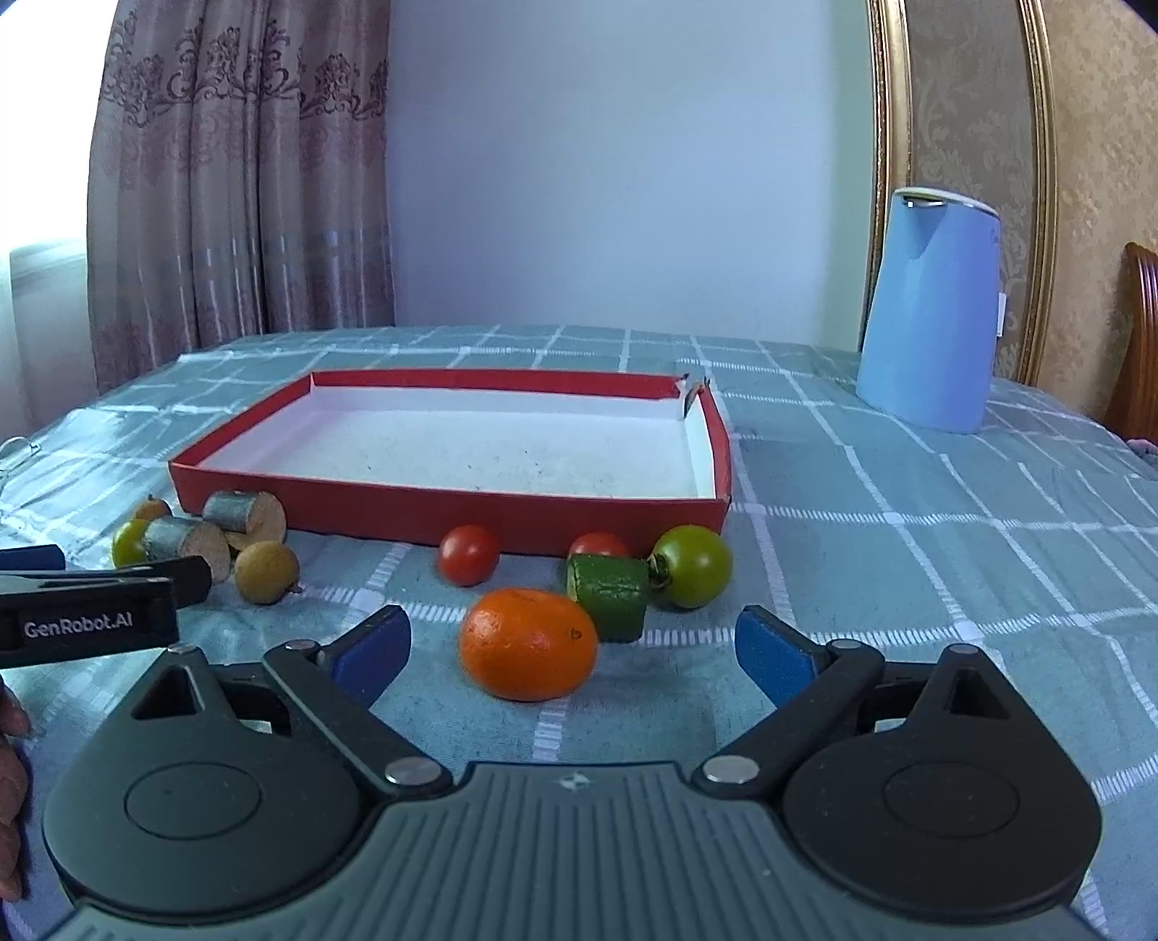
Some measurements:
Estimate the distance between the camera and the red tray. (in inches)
9.1
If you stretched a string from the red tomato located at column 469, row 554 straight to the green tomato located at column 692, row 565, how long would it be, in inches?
3.5
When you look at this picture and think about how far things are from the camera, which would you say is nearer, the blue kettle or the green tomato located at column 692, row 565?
green tomato
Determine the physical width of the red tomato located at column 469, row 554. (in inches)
1.0
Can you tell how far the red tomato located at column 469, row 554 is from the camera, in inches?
8.6
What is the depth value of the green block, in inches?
7.2
